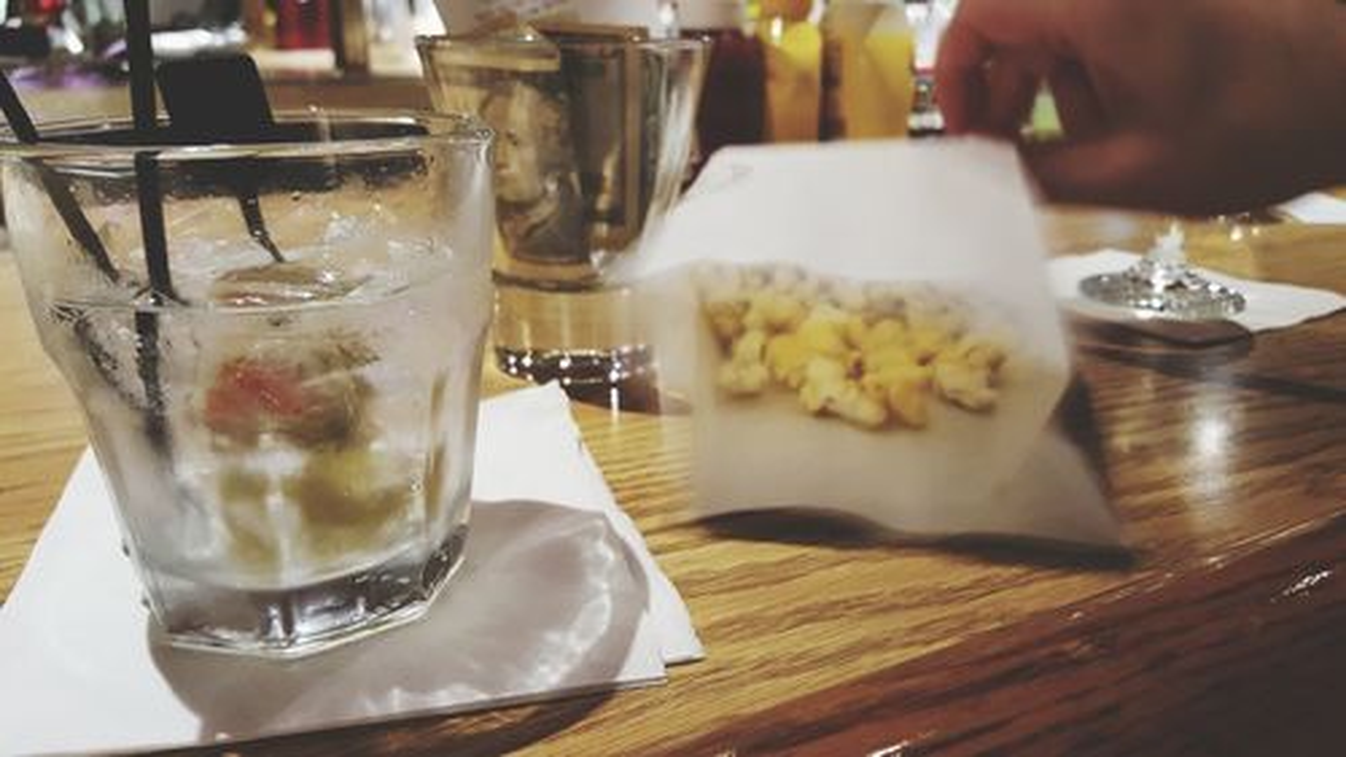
Say which is nearer to the lens: the black stirrer @ <222, 119> or the stemmed glass base.
Answer: the black stirrer
Which object has the greater depth, the background glassware @ <572, 184> or the wax paper bag @ <868, 340>?
Answer: the background glassware
Which is nearer in depth, point <216, 607> or point <577, 284>?
Answer: point <216, 607>
